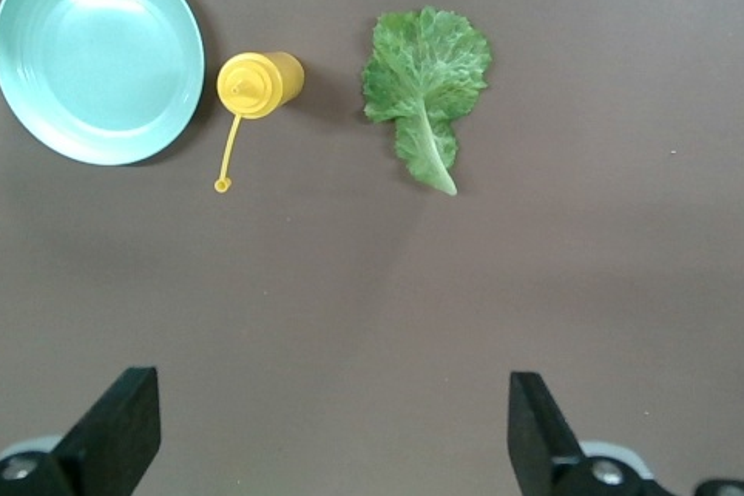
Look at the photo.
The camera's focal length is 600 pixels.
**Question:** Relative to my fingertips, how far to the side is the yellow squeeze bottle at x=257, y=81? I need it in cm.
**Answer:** left 7.2 cm

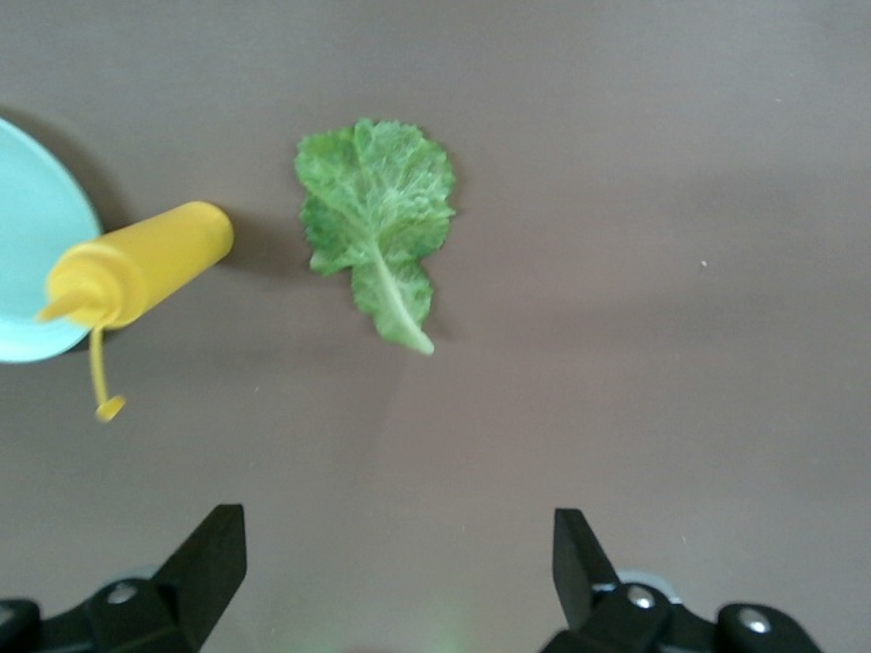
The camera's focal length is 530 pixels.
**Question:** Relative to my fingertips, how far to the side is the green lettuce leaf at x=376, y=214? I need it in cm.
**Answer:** left 3.2 cm

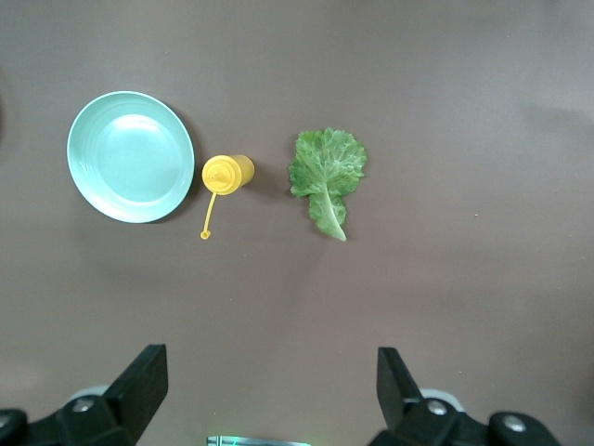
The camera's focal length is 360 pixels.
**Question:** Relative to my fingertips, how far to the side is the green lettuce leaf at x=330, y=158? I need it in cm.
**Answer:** right 6.3 cm

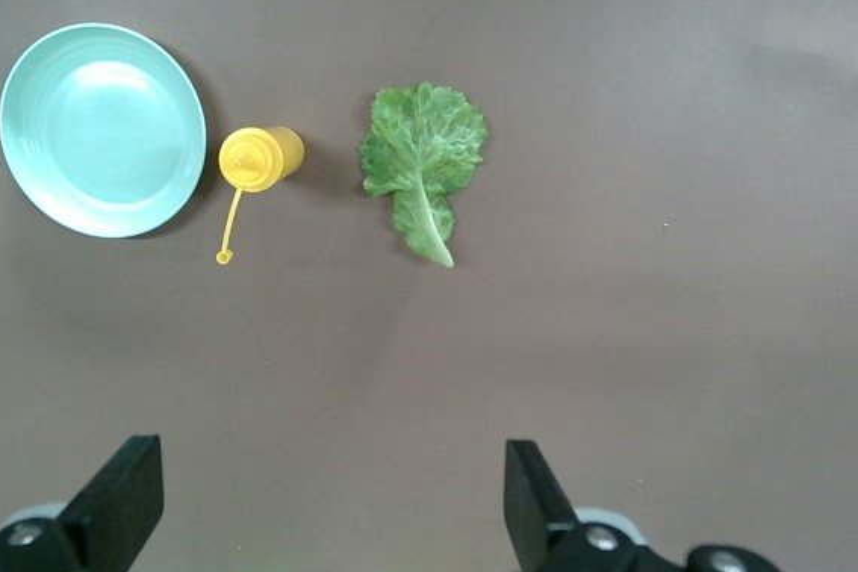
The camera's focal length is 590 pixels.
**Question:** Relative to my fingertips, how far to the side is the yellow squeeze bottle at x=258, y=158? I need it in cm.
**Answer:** left 7.2 cm

